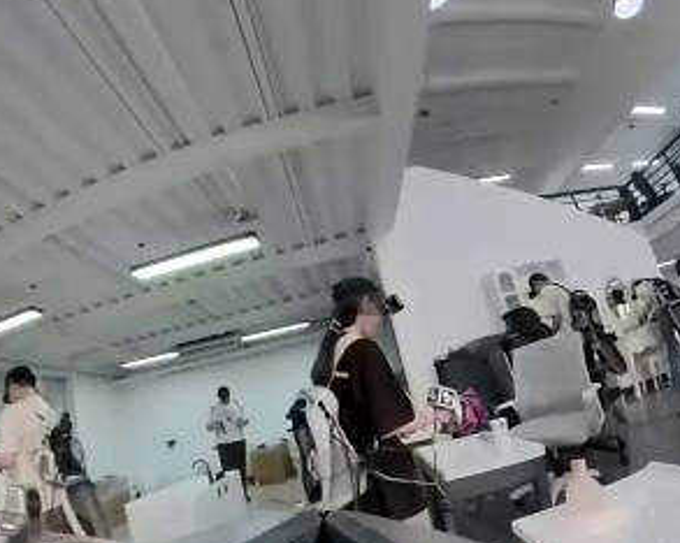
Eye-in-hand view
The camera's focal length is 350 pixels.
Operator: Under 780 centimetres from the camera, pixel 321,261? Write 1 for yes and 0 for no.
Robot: 1
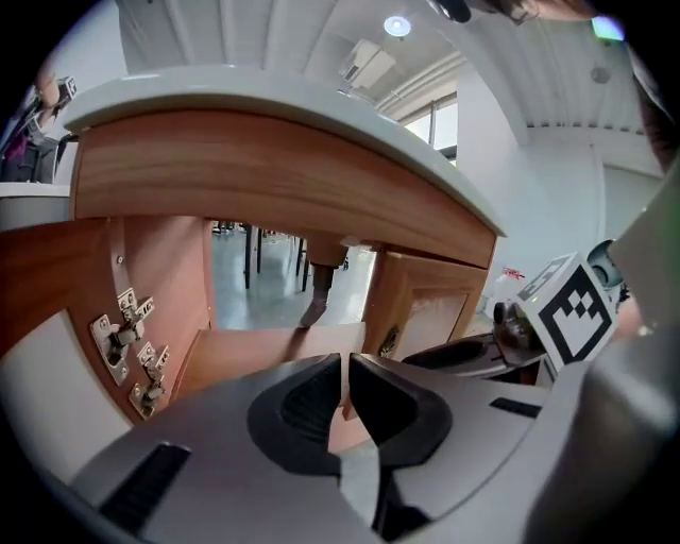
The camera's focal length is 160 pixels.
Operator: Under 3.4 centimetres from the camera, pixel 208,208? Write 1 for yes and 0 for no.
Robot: 0
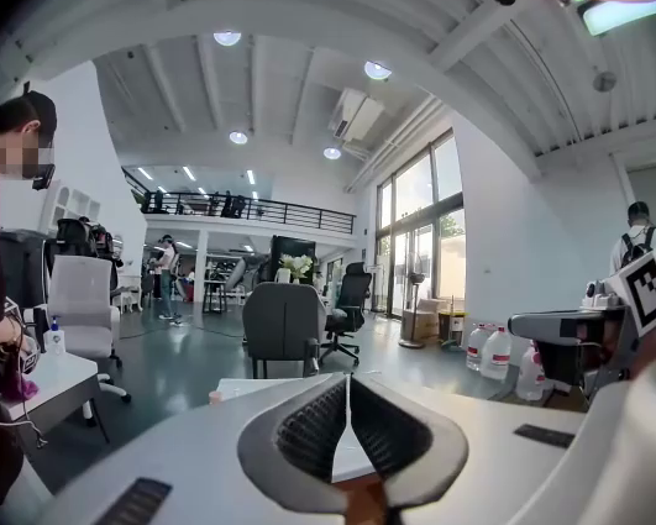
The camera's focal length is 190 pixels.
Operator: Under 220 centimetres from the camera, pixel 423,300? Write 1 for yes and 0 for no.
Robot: 0
